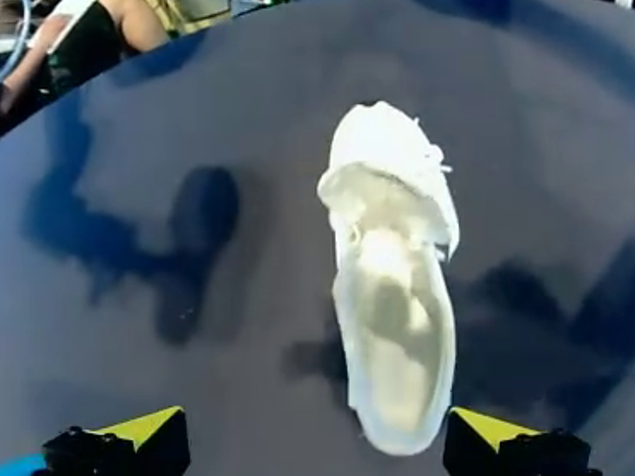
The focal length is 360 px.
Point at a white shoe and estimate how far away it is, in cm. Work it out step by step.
Pixel: (384, 192)
Edges: (335, 287), (440, 272)
Apparent span = √((440 - 335)² + (287 - 272)²) = 106 px
Actual span ≈ 6.8 cm
Depth = focal length · actual span / apparent span = 360 · 6.8 / 106 = 23.1 cm
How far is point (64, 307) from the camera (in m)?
0.43
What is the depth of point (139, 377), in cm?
38.5
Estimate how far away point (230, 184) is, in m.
0.37
